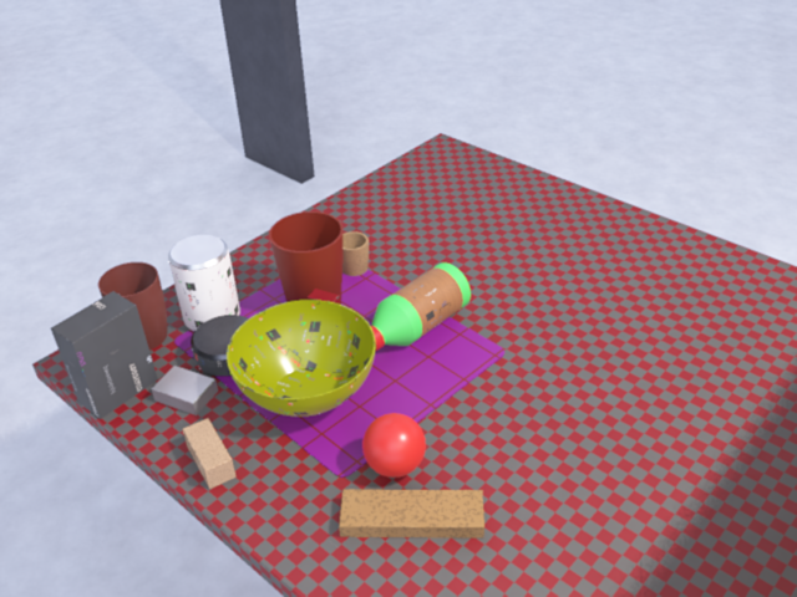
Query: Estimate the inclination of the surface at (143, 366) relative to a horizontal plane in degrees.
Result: 90
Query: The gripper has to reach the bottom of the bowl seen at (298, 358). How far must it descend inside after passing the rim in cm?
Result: 6.9
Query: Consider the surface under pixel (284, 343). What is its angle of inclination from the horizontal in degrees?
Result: 50
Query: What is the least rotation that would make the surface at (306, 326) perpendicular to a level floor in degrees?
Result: 30
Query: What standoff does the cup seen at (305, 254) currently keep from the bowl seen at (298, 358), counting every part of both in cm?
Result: 4.0
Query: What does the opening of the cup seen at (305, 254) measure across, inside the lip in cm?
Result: 8.8
